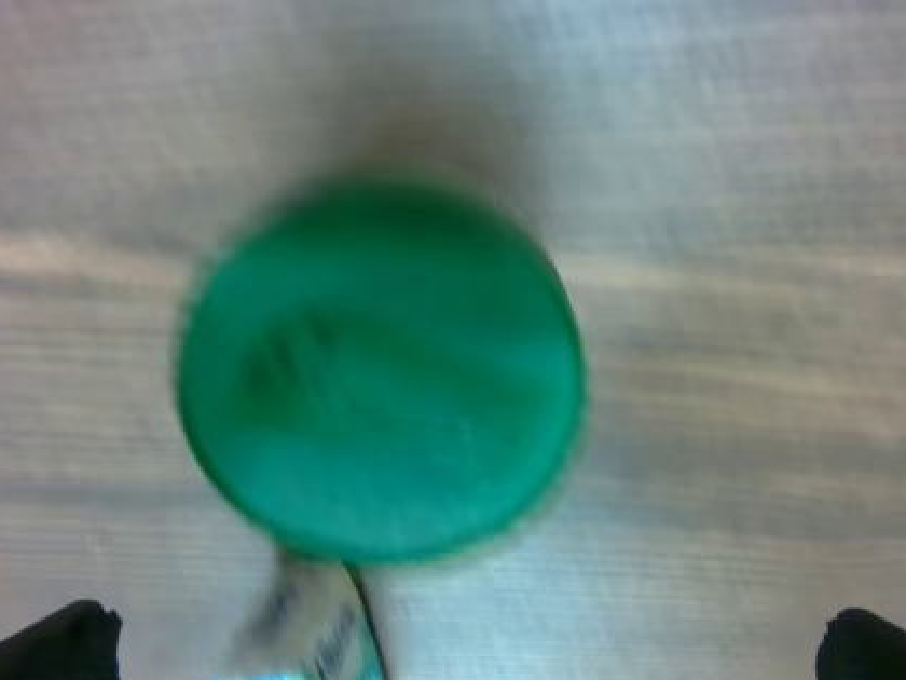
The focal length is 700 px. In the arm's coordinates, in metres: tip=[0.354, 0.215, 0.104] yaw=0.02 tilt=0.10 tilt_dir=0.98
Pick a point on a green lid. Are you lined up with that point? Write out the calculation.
Green lid: at (380, 368)
Going straight down, the gripper lands at: (478, 541)
Offset right in the image ≈ -0.014 m
Offset up in the image ≈ 0.031 m
Image right, in the arm's axes = (cos(yaw), sin(yaw)) = (cos(0.02), sin(0.02)) = (1.000, 0.020)
Image up, in the arm's axes = (-sin(yaw), cos(yaw)) = (-0.020, 1.000)
Move = offset right × image right + offset up × image up = -0.014 × (1.000, 0.020) + 0.031 × (-0.020, 1.000) = (-0.015, 0.031) m
Goal = tip + move = (0.354, 0.215) + (-0.015, 0.031) = (0.339, 0.246) m
Length of the move = √((-0.015)² + 0.031²) = 0.034 m
Lined up (within 0.02 m)? 0.034 ≥ 0.02, so no
